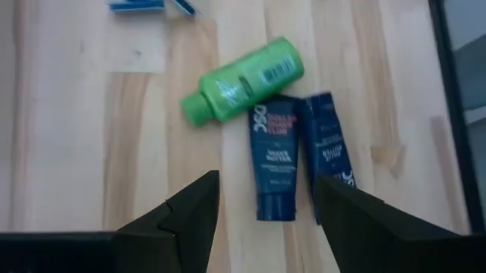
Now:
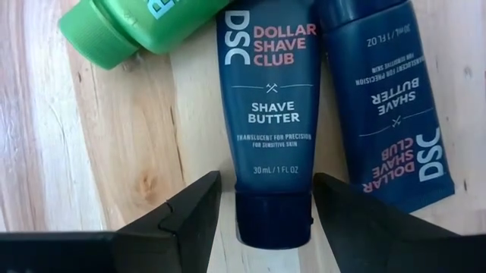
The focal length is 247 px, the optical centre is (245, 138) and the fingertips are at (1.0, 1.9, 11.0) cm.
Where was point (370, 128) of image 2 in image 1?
[321, 166]
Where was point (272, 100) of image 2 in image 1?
[276, 149]
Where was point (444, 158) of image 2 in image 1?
[355, 186]
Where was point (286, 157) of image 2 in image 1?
[285, 176]
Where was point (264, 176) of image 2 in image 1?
[273, 186]
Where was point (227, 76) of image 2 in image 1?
[254, 136]
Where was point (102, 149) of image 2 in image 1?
[177, 169]
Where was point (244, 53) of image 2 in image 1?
[263, 126]
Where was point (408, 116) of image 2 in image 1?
[338, 163]
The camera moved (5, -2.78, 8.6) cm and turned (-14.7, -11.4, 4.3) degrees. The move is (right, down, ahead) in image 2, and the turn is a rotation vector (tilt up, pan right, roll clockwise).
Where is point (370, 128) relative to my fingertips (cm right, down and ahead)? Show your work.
In image 1: (321, 166)
Lens distortion: small
Corrected for the turn = (321, 166) rotated by (14.7, 11.4, -4.3) degrees = (380, 93)
Disparity in y = 93 - 128 = -35 px
Pixels from centre = 93 - 138 = -45 px
Depth = (focal length · move down - pixels from centre · move ahead) / disparity = (247 · (-2.78) - (-45) · 8.6) / (-35) = (-686.66 - (-387)) / (-35) = -299.66 / (-35) = 8.6 cm
Right of the camera = (x - centre x) · depth / focal length = (370 - 245) · 8.6 / 247 = 4.4 cm
Down from the camera = (y - centre y) · depth / focal length = (128 - 138) · 8.6 / 247 = -0.3 cm
From the fingertips = (right, down, depth) - fingertips = (4.4, -0.3, 8.6) - (1.0, 1.9, 11.0) = (3.4, -2.2, -2.4) cm
Is that point where the fingertips would close? no
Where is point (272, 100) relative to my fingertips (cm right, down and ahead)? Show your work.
In image 1: (276, 149)
Lens distortion: small
Corrected for the turn = (276, 149) rotated by (14.7, 11.4, -4.3) degrees = (328, 79)
Disparity in x = 328 - 272 = 56 px
Pixels from centre = 328 - 245 = 83 px
Depth = (focal length · move right - pixels from centre · move ahead) / disparity = (247 · 5 - 83 · 8.6) / 56 = (1235 - 713.8) / 56 = 521.2 / 56 = 9.3 cm
Right of the camera = (x - centre x) · depth / focal length = (272 - 245) · 9.3 / 247 = 1.0 cm
Down from the camera = (y - centre y) · depth / focal length = (100 - 138) · 9.3 / 247 = -1.4 cm
From the fingertips = (right, down, depth) - fingertips = (1.0, -1.4, 9.3) - (1.0, 1.9, 11.0) = (0.0, -3.3, -1.7) cm
Is that point where the fingertips would close? no
